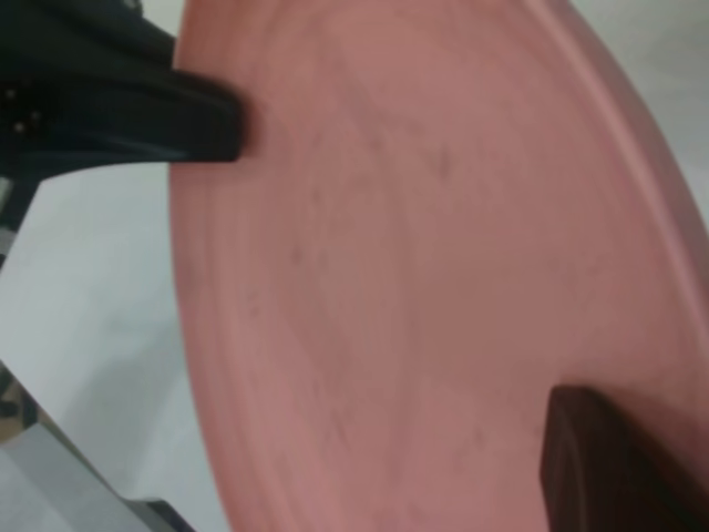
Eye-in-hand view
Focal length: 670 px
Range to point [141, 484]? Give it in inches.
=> Maybe 19.4 inches.
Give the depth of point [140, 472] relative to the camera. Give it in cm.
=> Roughly 49.8 centimetres.
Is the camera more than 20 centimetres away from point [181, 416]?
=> Yes
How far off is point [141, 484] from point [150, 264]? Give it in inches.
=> Looks like 7.3 inches.
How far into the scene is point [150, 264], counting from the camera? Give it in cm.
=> About 58.2 centimetres from the camera.
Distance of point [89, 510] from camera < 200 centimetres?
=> Yes
